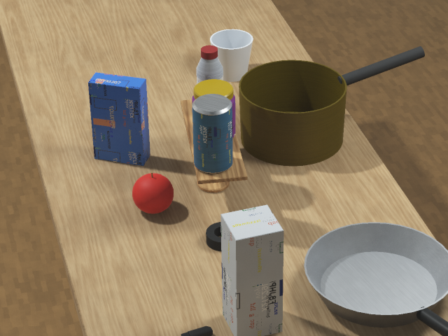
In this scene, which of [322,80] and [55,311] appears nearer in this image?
[322,80]

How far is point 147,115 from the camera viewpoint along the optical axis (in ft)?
7.727

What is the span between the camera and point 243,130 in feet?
7.875

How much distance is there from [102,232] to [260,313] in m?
0.386

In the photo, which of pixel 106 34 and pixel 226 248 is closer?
pixel 226 248

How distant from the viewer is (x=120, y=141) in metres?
2.362

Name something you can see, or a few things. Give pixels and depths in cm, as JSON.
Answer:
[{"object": "cup", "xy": [233, 52], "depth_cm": 258.7}, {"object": "box", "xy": [120, 118], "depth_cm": 233.4}]

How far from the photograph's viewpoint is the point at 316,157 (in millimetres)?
2369

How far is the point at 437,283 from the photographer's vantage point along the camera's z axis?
6.769 feet

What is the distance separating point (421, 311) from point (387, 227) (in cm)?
22.2

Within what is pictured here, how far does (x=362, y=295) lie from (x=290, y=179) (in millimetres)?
354

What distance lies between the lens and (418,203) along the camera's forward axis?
3.801 metres

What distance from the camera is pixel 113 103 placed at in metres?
2.321

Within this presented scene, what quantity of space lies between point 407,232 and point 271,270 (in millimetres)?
323

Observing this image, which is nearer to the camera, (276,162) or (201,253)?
(201,253)

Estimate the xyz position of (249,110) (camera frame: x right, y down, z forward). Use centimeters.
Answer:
(4.7, -10.4, 235.2)

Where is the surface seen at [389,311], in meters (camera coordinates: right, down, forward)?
(0.259, 0.225, 2.012)

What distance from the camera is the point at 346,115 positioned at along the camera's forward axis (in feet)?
8.266
